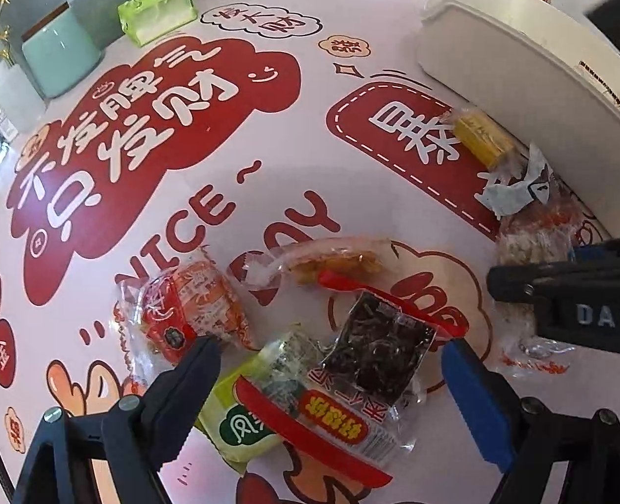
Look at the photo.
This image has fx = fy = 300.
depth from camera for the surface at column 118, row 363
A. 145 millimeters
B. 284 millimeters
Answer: A
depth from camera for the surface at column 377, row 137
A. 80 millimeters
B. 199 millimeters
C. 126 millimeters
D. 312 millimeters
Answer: B
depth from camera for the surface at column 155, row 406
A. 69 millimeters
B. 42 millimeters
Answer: A
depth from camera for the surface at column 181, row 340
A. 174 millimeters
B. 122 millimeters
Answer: B
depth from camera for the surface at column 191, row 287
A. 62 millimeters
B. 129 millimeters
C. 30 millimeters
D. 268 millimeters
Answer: B
